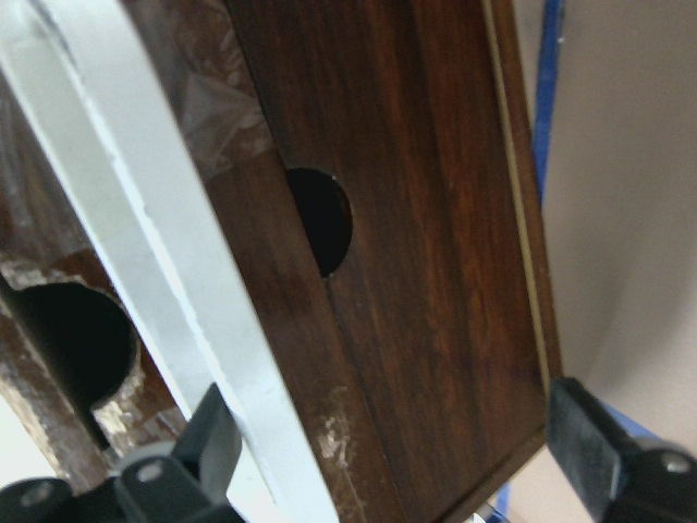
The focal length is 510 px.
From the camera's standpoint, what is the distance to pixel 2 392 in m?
0.12

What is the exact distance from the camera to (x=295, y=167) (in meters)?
0.16

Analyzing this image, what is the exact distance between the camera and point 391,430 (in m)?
0.20

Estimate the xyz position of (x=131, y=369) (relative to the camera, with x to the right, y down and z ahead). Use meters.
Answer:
(-0.063, 0.031, 0.142)

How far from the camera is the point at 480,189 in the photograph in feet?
0.67

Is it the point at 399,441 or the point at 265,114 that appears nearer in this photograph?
the point at 265,114

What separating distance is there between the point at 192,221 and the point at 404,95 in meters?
0.09

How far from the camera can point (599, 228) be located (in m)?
0.21

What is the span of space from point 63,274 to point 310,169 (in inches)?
2.97

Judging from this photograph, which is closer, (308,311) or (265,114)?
(265,114)

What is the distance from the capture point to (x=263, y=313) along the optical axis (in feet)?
0.53

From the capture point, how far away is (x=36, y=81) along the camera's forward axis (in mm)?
108

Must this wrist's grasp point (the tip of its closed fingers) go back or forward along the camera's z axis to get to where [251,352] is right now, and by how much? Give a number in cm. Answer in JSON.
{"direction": "back", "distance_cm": 3.4}

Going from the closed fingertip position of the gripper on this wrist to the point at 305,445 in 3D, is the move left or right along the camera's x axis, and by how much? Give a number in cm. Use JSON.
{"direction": "left", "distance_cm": 2.6}

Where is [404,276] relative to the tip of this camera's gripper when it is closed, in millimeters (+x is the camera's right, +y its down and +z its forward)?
(6, -32, 32)

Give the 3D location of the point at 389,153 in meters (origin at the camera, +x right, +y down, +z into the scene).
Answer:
(0.011, -0.037, 0.175)

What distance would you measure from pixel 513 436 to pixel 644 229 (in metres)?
0.12

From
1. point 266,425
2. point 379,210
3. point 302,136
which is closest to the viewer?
point 266,425

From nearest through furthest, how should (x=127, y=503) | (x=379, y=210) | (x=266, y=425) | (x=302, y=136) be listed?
(x=127, y=503), (x=266, y=425), (x=302, y=136), (x=379, y=210)

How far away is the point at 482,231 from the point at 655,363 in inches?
3.89

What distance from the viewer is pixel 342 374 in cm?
18.4

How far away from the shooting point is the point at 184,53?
0.436 ft

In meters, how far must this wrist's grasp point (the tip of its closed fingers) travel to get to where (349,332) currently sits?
0.03

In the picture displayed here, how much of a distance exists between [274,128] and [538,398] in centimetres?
19.5

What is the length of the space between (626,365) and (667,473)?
16.1 centimetres

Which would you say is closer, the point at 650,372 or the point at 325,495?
the point at 325,495

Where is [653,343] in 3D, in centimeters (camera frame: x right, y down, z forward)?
(12.8, 3.6, 21.9)
